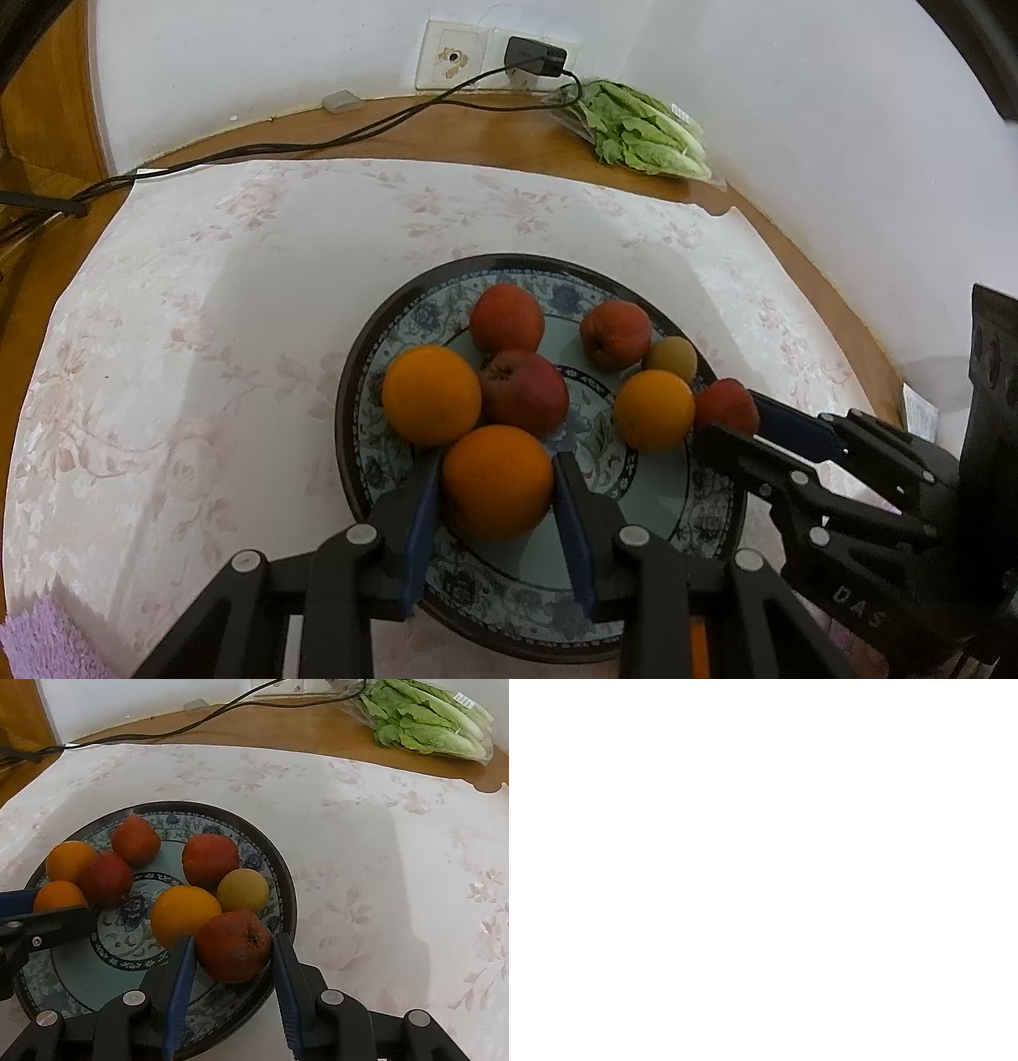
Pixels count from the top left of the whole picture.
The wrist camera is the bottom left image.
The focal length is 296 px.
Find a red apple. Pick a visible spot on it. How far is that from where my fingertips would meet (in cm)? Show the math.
Where the fingertips would meet: at (237, 949), depth ≈ 12.9 cm
Red apple: at (234, 946), depth ≈ 11.0 cm
Ahead = object depth − fingertip depth = 11.0 − 12.9 = -1.9 cm
Right of the fingertips ≈ -0.1 cm
Down from the fingertips ≈ -0.6 cm
Total distance = √(ahead² + right² + down²) = √((-1.9)² + (-0.1)² + (-0.6)²) = 2.0 cm
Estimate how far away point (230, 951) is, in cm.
11.0
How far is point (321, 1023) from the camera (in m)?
0.071
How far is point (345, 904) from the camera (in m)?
0.167
